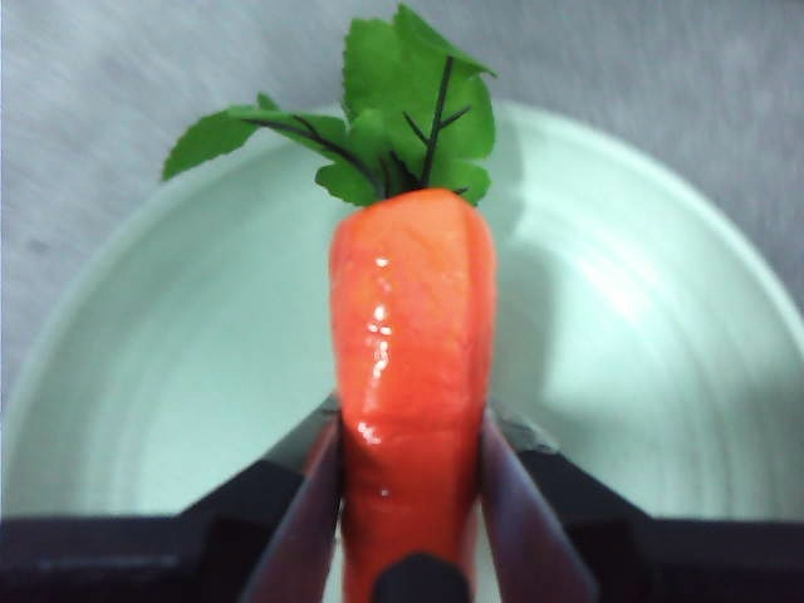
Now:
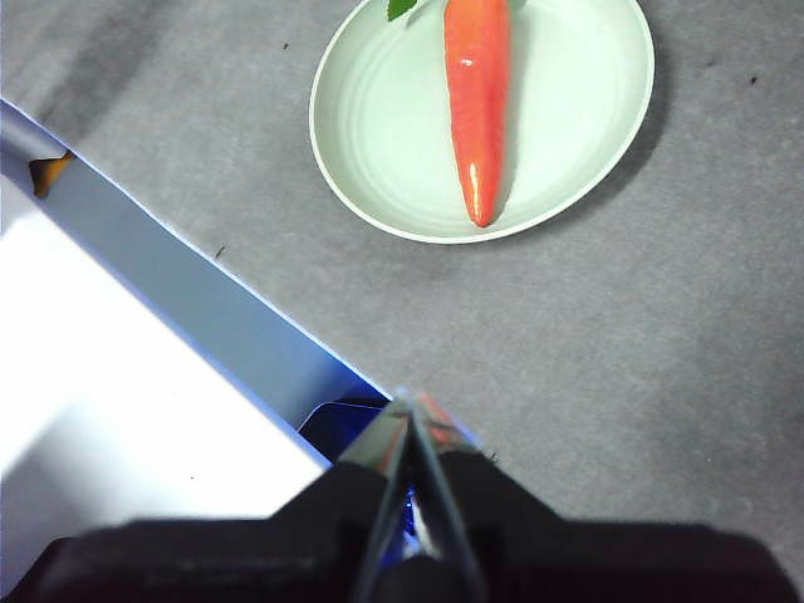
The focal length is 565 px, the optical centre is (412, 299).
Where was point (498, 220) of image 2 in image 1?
out of view
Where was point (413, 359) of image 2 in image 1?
out of view
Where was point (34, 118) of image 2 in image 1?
out of view
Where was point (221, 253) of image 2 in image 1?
out of view
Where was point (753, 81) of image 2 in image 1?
out of view
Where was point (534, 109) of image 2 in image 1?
hidden
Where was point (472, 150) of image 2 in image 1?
out of view
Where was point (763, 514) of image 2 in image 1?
out of view
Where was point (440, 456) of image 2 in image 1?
on the gripper
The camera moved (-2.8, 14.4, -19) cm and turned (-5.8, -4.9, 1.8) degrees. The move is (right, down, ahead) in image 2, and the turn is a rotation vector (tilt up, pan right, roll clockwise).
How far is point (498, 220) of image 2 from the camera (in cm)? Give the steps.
Same point in image 1: out of view, so can't triangulate
Depth ≈ 31.5 cm
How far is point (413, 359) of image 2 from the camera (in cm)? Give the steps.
Same point in image 1: out of view, so can't triangulate
Depth ≈ 31.3 cm
